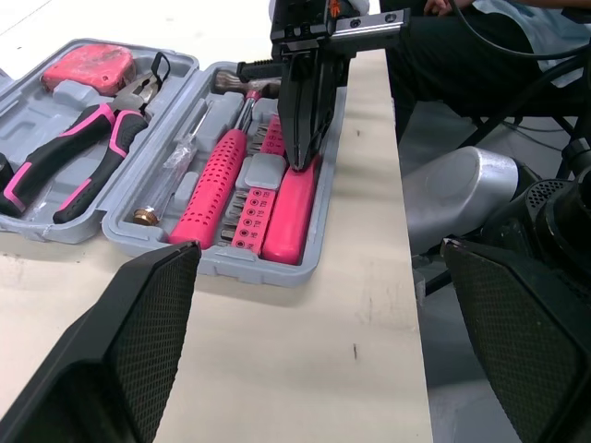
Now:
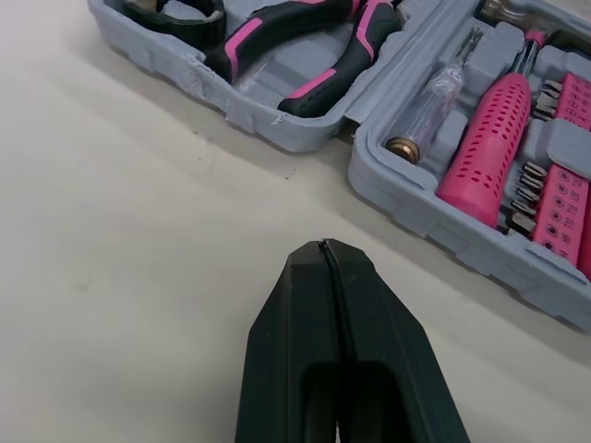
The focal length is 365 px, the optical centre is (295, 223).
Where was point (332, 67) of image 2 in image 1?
[89, 177]
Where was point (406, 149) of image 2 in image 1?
[143, 216]
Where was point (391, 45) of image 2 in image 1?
[136, 143]
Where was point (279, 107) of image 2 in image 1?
[53, 219]
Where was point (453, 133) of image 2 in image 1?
[186, 189]
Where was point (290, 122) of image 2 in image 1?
[55, 229]
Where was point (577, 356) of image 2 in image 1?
[285, 302]
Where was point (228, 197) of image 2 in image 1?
[35, 290]
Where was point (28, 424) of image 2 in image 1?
out of view
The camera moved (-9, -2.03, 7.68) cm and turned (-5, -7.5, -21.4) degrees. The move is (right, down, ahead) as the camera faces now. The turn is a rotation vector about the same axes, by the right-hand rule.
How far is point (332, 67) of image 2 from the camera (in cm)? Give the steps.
In image 1: (89, 177)
Lens distortion: small
Corrected for the turn = (89, 177) rotated by (5, 7.5, 21.4) degrees = (178, 87)
Parallax in x = 178 - 332 = -154 px
Pixels from centre = 178 - 295 = -117 px
Depth = (focal length · move right - pixels from centre · move ahead) / parallax = (365 · (-9) - (-117) · 7.68) / (-154) = (-3285 - (-898.56)) / (-154) = -2386.44 / (-154) = 15.5 cm
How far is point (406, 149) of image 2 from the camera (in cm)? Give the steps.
In image 1: (143, 216)
Lens distortion: small
Corrected for the turn = (143, 216) rotated by (5, 7.5, 21.4) degrees = (212, 141)
Parallax in x = 212 - 406 = -194 px
Pixels from centre = 212 - 295 = -83 px
Depth = (focal length · move right - pixels from centre · move ahead) / parallax = (365 · (-9) - (-83) · 7.68) / (-194) = (-3285 - (-637.44)) / (-194) = -2647.56 / (-194) = 13.6 cm
